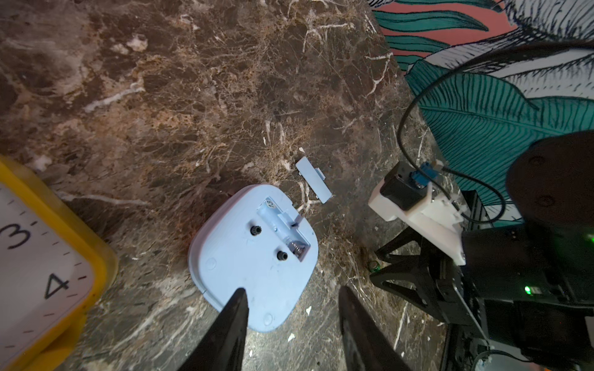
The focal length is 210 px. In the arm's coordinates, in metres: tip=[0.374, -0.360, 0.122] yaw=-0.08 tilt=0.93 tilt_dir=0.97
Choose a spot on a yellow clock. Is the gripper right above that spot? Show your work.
Yellow clock: at (58, 264)
Going straight down, the gripper lands at: (241, 281)
Gap right in the picture ≈ -0.095 m
Gap up in the picture ≈ 0.013 m
Picture right, in the arm's axes = (cos(yaw), sin(yaw)) = (cos(-0.08), sin(-0.08)) = (0.997, -0.080)
Picture up, in the arm's axes = (-sin(yaw), cos(yaw)) = (0.080, 0.997)
Move = gap right * picture right + gap up * picture up = -0.095 * (0.997, -0.080) + 0.013 * (0.080, 0.997) = (-0.094, 0.021) m
New position = tip + move = (0.374, -0.360) + (-0.094, 0.021) = (0.280, -0.339) m
Length of the move = sqrt((-0.094)^2 + 0.021^2) = 0.096 m
Lined up (within 0.02 m)? 0.096 >= 0.02, so no
